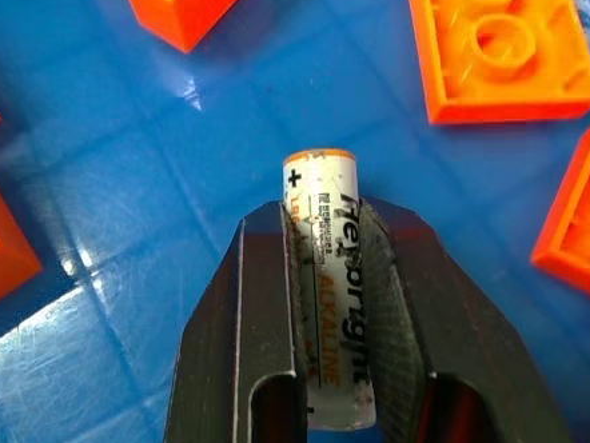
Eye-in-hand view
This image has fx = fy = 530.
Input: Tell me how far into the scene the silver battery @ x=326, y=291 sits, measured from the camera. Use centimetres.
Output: 9.1
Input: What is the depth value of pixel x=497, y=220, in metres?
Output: 0.110
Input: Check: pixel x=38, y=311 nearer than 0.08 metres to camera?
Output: No.
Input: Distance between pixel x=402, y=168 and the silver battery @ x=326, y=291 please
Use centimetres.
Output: 3.6
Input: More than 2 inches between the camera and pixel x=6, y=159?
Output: Yes.
